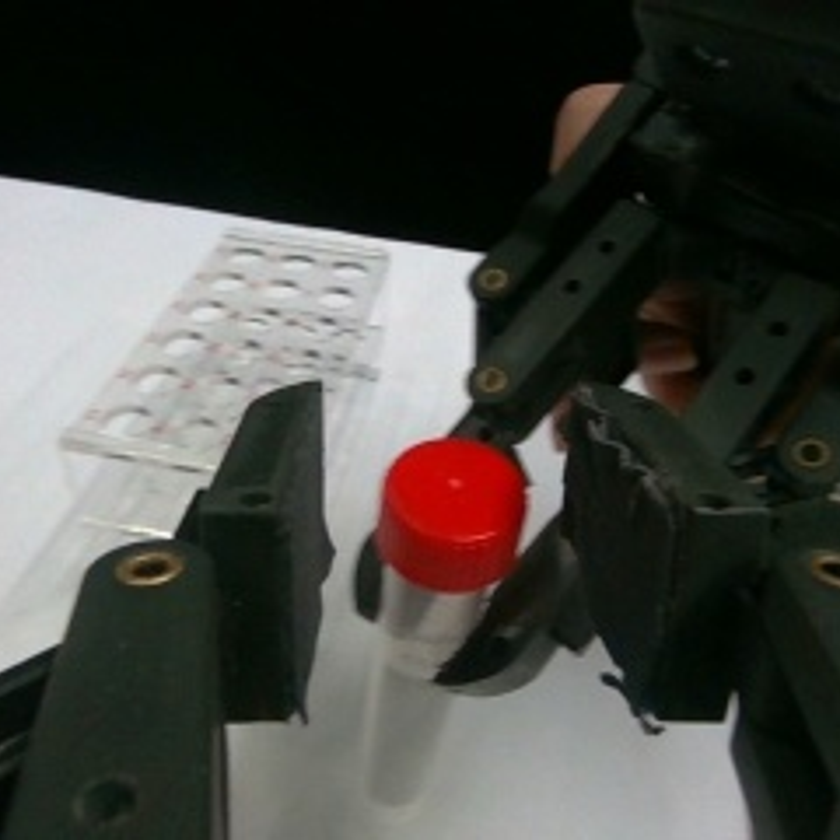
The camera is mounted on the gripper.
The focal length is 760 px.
Input: Does the red cap near <453, 512> measure less than 0.9 cm from side to side?
A) No B) Yes
Output: A
Input: Find the distance between the red cap near <453, 512> and the camera.
A) 10.6 cm B) 22.3 cm
Output: A
